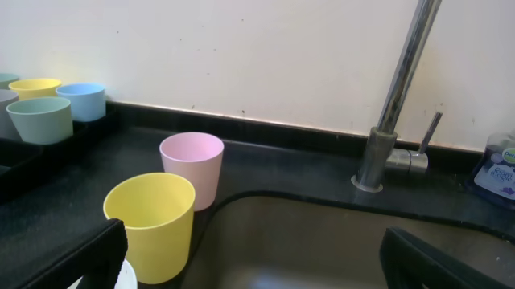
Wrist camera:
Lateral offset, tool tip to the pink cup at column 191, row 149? left by 9.0 cm
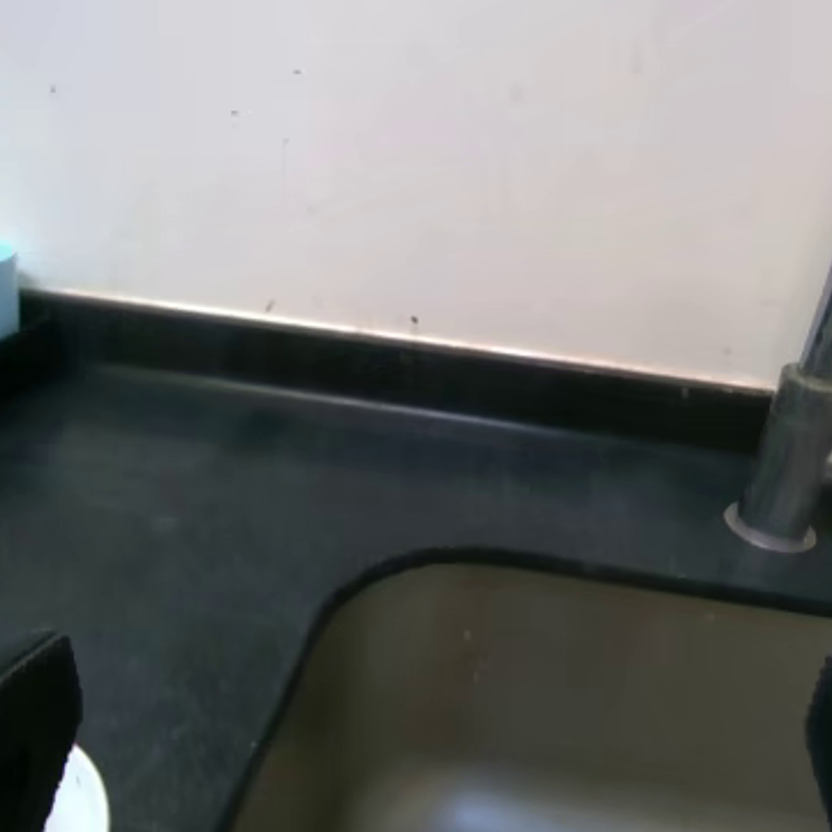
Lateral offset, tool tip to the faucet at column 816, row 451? right by 17.7 cm
